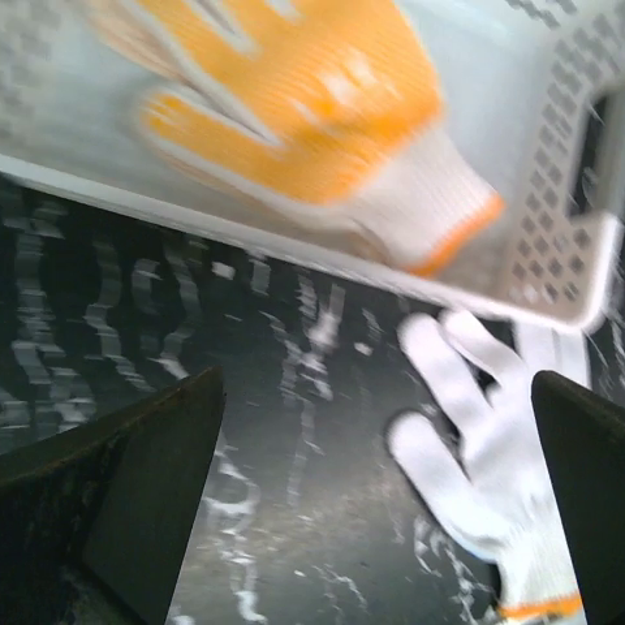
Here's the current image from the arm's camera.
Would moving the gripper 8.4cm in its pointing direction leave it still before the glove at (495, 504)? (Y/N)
N
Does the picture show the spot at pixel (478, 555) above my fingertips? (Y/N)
N.
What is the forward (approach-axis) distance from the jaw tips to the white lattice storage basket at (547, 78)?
Approximately 25.2cm.
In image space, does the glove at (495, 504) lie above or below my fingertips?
In the frame, the glove at (495, 504) is below the fingertips.
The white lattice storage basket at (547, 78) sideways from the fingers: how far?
Roughly 10.9cm to the right for the white lattice storage basket at (547, 78).
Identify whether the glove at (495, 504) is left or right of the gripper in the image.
That's right.
